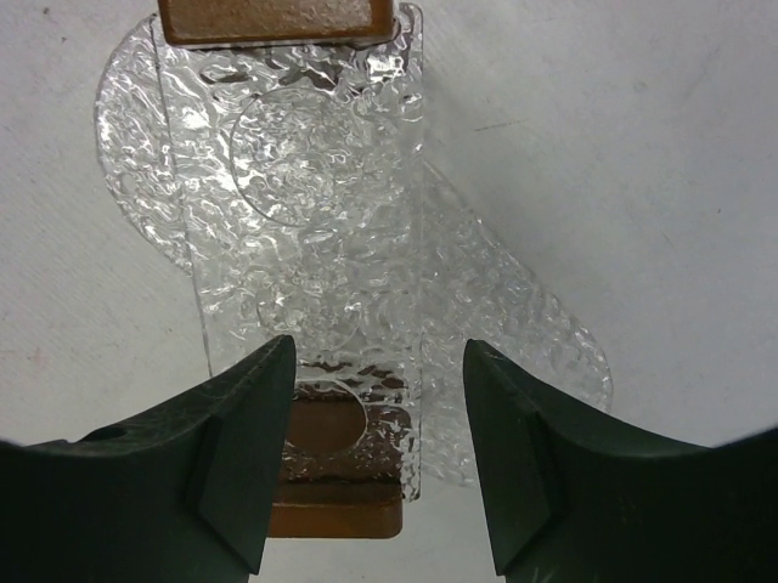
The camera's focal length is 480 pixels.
The sideways correction needed to align the end effector with the brown end block at (192,23) is 4.6 cm to the left.
The axial distance from the jaws to the brown end block at (192,23) is 4.6 cm.
